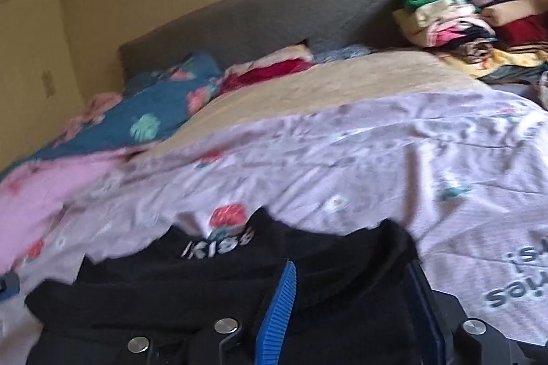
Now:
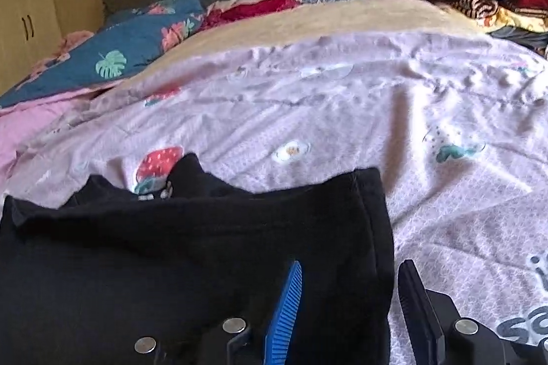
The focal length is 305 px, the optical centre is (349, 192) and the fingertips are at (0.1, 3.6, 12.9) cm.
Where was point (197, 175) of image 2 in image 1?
[271, 223]
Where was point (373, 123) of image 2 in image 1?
[394, 178]
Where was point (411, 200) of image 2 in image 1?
[425, 228]
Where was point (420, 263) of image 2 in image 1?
[433, 264]
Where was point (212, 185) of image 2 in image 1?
[283, 229]
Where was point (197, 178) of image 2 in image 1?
[271, 225]
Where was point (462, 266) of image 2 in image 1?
[460, 264]
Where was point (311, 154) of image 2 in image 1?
[350, 204]
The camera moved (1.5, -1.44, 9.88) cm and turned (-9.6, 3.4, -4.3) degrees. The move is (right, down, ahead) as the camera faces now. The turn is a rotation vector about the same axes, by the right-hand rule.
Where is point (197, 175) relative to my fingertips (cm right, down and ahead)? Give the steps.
In image 1: (271, 223)
Lens distortion: too large to triangulate
Depth by eye ≈ 21.0 cm
Right of the camera ≈ -11.5 cm
Down from the camera ≈ -1.3 cm
Offset = (right, down, depth) - fingertips = (-11.5, -1.3, 21.0) - (0.1, 3.6, 12.9) = (-11.6, -4.9, 8.1) cm
Between the fingers? no
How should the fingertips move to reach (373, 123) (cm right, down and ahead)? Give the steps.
In image 1: (394, 178)
Lens distortion: small
Without the rotation = (394, 178) rotated by (9.6, -3.4, 4.3) degrees = (379, 129)
Shift in x = 379 - 373 = 6 px, too small to triangulate
Depth by eye ≈ 27.7 cm
Right of the camera ≈ 2.3 cm
Down from the camera ≈ -6.4 cm
Offset = (right, down, depth) - fingertips = (2.3, -6.4, 27.7) - (0.1, 3.6, 12.9) = (2.2, -10.0, 14.8) cm
Between the fingers? no
